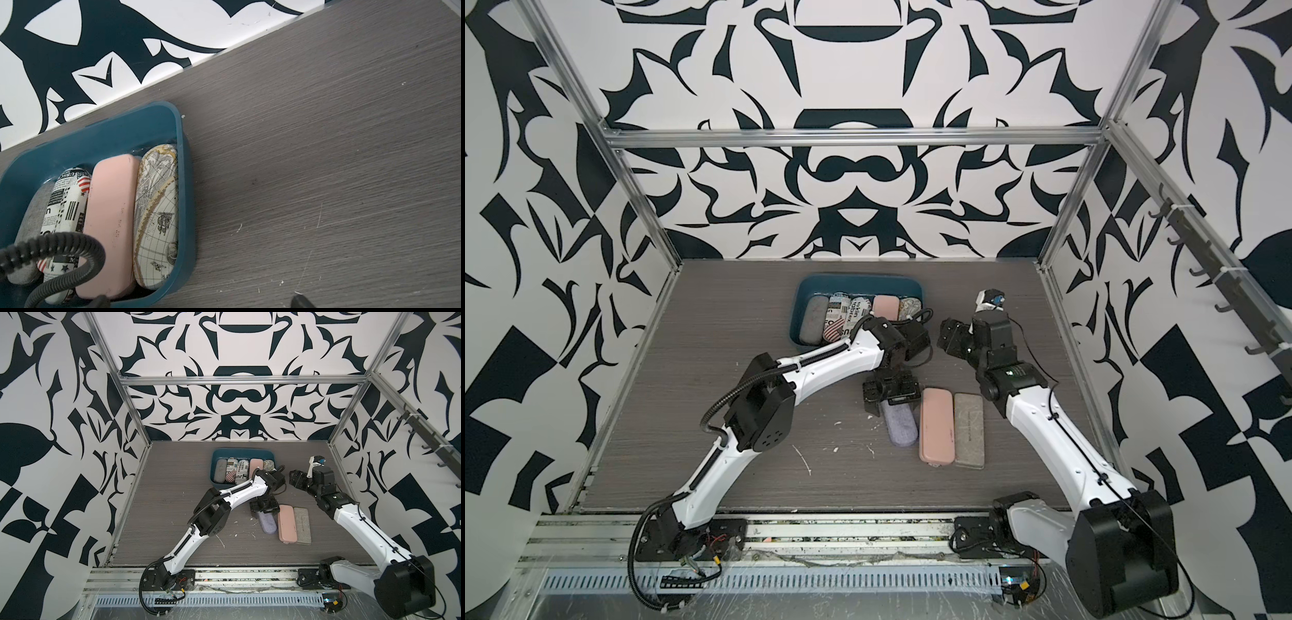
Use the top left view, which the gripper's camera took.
L/R offset to the beige map-print case at pixel <157, 215> from the tips? It comes to 53 millimeters left.
What is the forward (approach-axis) distance from the jaw tips to the beige map-print case at pixel <157, 215>? 149 millimeters along the approach axis.
